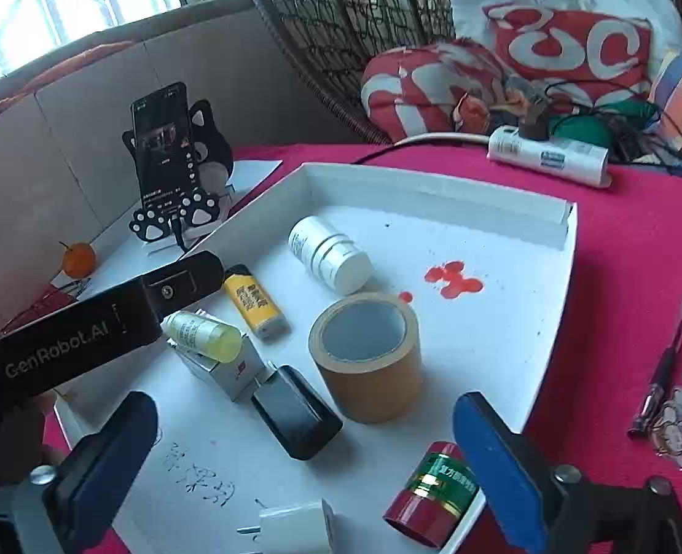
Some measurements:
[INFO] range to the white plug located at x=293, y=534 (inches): 4.9
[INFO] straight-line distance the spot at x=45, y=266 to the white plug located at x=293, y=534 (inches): 18.4
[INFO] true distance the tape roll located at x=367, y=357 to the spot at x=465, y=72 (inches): 19.7
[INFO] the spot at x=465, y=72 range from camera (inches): 19.2
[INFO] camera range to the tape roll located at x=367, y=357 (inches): 6.7
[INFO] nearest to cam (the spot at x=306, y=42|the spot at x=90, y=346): spot at x=90, y=346
